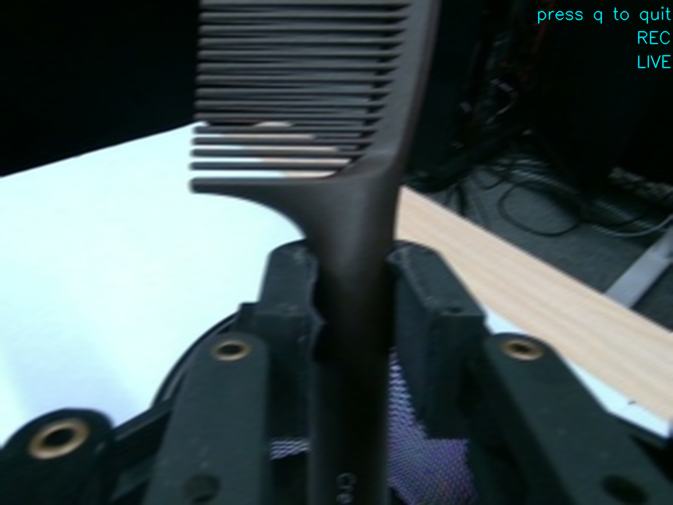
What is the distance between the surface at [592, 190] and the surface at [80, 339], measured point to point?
1544 mm.
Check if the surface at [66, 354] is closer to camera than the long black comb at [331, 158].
Nope.
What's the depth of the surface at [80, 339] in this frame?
233 mm.
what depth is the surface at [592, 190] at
1449 mm.
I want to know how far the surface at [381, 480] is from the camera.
111 mm.
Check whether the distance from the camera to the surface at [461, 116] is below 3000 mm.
Yep.
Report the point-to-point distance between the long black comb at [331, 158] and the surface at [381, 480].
77 mm.
